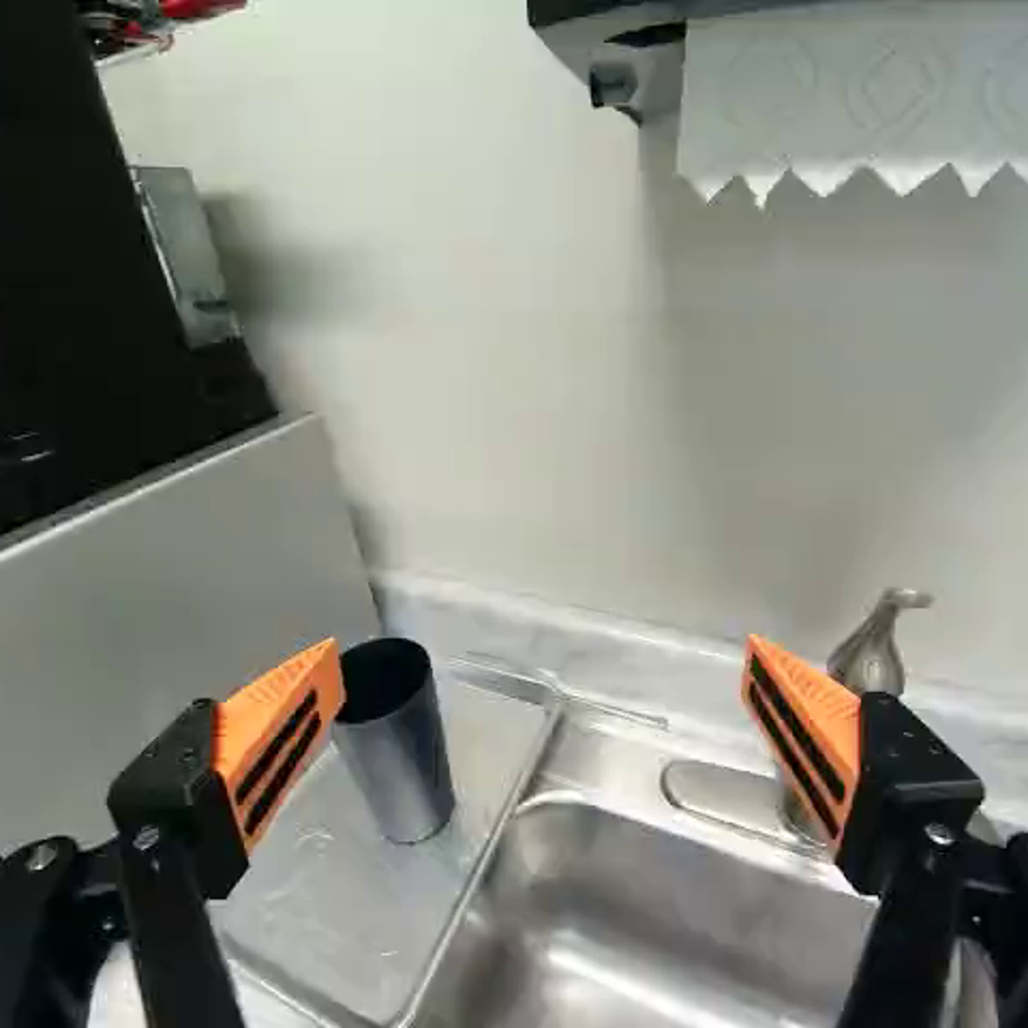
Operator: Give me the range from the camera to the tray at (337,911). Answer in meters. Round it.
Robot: 0.41 meters
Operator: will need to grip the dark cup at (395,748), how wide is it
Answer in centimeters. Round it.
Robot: 7 centimeters
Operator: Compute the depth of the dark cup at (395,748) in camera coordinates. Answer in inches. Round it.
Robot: 15 inches
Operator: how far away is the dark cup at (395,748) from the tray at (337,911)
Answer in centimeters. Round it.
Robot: 16 centimeters
